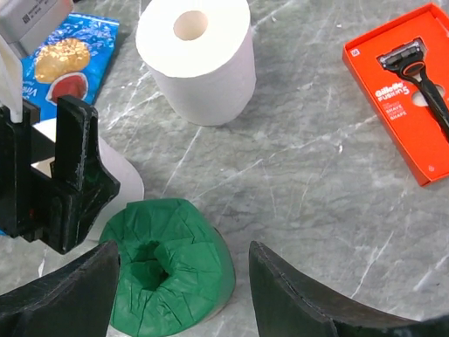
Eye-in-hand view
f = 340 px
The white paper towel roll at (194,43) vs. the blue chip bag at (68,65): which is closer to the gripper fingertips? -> white paper towel roll
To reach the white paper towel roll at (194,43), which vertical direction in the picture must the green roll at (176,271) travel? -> up
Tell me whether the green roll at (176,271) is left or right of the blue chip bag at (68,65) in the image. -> right
